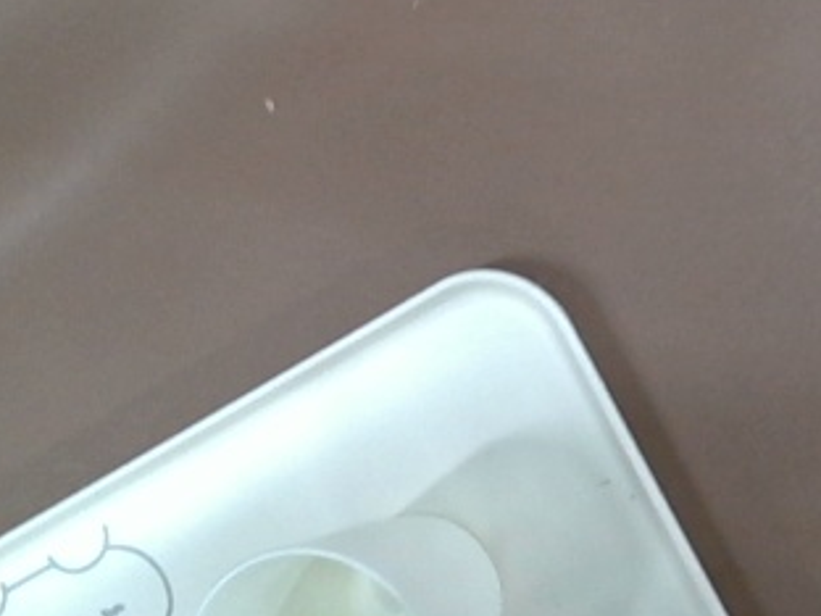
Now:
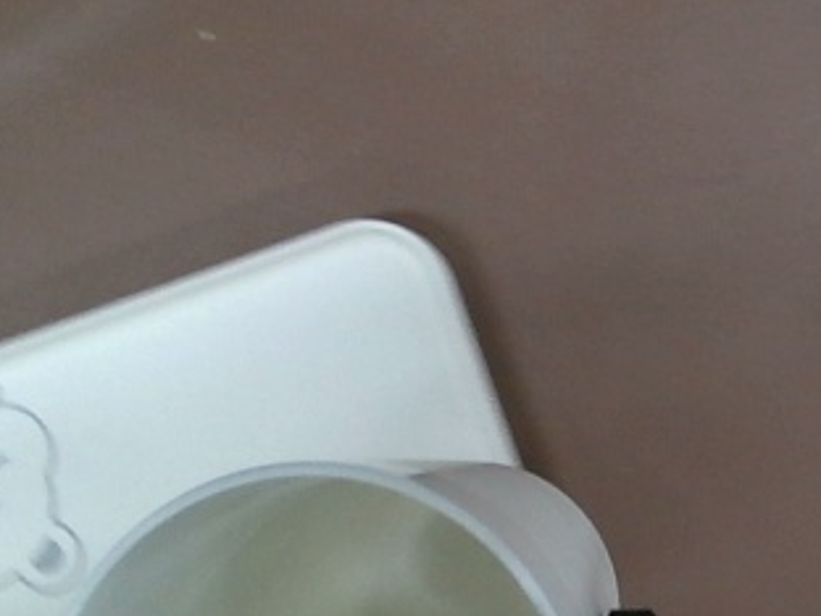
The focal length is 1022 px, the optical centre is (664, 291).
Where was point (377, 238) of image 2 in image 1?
[484, 290]
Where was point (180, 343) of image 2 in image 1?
[287, 448]
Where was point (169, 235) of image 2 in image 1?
[260, 329]
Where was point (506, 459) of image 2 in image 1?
[673, 527]
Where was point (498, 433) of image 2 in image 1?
[658, 497]
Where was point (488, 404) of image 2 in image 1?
[641, 464]
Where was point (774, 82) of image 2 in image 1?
out of view
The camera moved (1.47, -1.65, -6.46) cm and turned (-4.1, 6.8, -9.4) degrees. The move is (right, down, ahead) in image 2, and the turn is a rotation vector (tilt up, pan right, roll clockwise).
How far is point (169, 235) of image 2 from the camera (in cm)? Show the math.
Same point in image 1: (260, 329)
Lens distortion: small
Without the rotation = (260, 329) rotated by (4.1, -6.8, 9.4) degrees = (117, 175)
Parallax in y = 175 − 235 = -60 px
Pixels from centre = 175 − 291 = -116 px
Depth = (focal length × move down − pixels from centre × move ahead) / parallax = (1022 × (-1.65) − (-116) × (-6.46)) / (-60) = (-1686.3 − 749.36) / (-60) = -2435.66 / (-60) = 40.6 cm
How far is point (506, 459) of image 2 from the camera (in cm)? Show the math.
Same point in image 1: (673, 527)
Lens distortion: small
Without the rotation = (673, 527) rotated by (4.1, -6.8, 9.4) degrees = (520, 441)
Parallax in y = 441 − 459 = -18 px
Pixels from centre = 441 − 291 = 150 px
Depth = (focal length × move down − pixels from centre × move ahead) / parallax = (1022 × (-1.65) − 150 × (-6.46)) / (-18) = (-1686.3 − (-969)) / (-18) = -717.3 / (-18) = 39.8 cm
